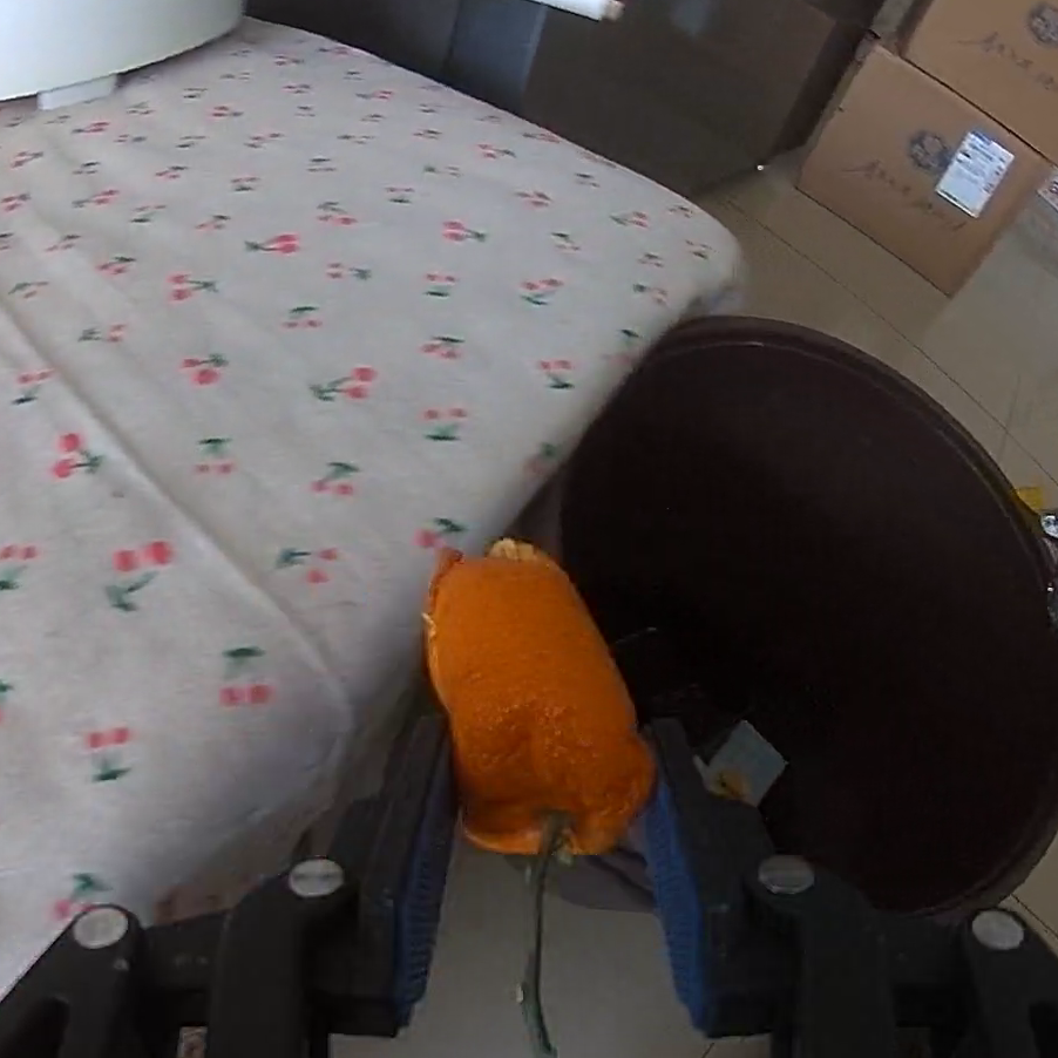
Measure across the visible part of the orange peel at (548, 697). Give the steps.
True size ≈ 3.0 cm
Opposite edges: (445, 721), (623, 680)
Size in pixels = sqrt((623 - 445)^2 + (721 - 680)^2) = 183 px
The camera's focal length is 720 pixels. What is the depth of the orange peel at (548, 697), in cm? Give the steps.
Distance = focal length * true size / size in pixels = 720 * 3.0 / 183 = 11.8 cm
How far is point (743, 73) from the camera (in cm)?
64.7
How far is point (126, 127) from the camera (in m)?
0.242
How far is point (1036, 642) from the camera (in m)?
0.279
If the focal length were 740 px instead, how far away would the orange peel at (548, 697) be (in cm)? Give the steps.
Distance = focal length * true size / size in pixels = 740 * 3.0 / 183 = 12.1 cm
